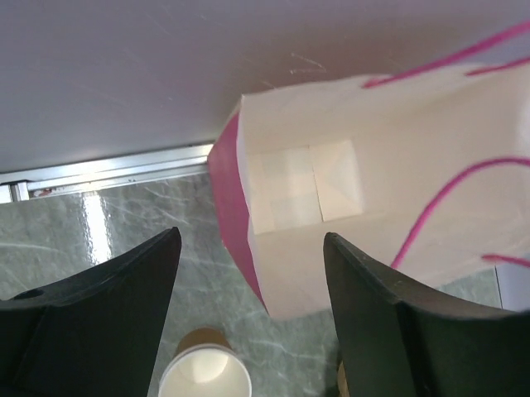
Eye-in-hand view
The side of the gripper that the open bag located at (331,190) is on is the right.
The gripper's remaining advance to be level with the open bag located at (331,190) is 221 millimetres.
